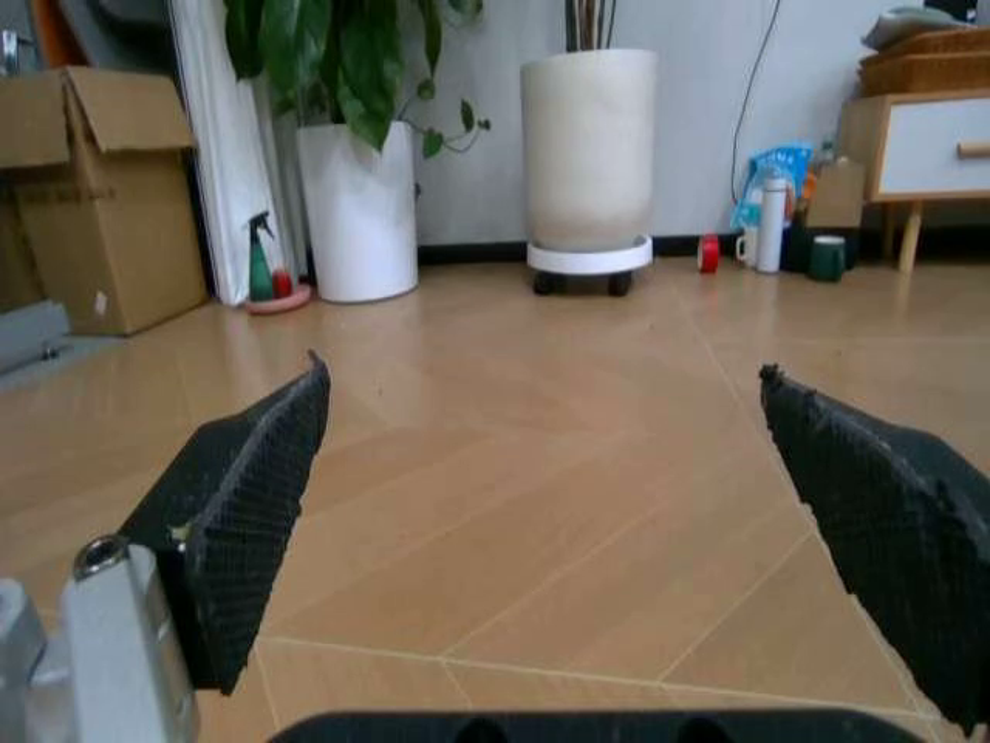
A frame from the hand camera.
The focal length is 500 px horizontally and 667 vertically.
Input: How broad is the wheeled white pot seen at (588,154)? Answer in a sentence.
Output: Measured across, the wheeled white pot seen at (588,154) comes to 0.37 metres.
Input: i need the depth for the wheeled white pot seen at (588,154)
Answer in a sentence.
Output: The camera depth at the wheeled white pot seen at (588,154) is 1.40 metres.
